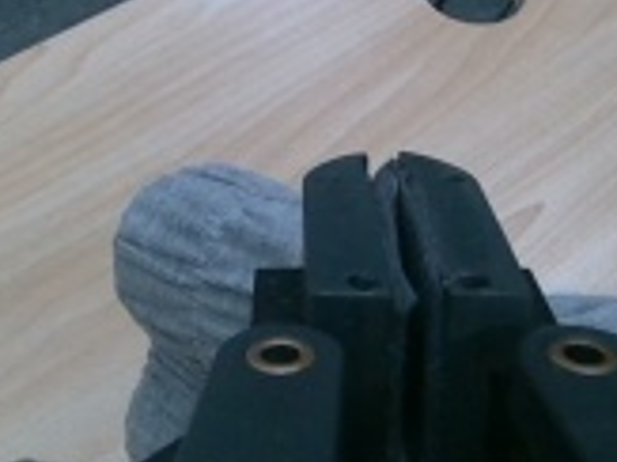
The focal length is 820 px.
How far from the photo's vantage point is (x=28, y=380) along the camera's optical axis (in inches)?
10.96

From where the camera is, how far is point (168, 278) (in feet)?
0.51

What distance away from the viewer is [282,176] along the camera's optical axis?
321 millimetres

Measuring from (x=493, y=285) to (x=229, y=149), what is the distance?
0.25 metres

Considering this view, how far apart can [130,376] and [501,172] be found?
16.0 cm

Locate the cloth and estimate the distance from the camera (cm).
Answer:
(206, 244), 15.4 cm

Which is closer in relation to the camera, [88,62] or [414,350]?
[414,350]

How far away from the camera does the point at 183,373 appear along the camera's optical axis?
16.1 centimetres

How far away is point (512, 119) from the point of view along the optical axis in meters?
0.34

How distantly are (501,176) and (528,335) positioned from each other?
24.9cm

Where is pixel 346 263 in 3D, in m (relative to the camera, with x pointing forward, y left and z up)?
(0.088, -0.004, -0.003)

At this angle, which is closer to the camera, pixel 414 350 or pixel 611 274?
pixel 414 350

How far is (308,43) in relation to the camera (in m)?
0.36

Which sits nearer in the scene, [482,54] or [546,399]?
[546,399]

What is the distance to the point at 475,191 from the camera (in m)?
0.11

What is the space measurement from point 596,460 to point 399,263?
0.04 metres

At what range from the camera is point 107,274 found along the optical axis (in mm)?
299

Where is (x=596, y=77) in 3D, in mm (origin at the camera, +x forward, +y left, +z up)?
(350, -123, 66)
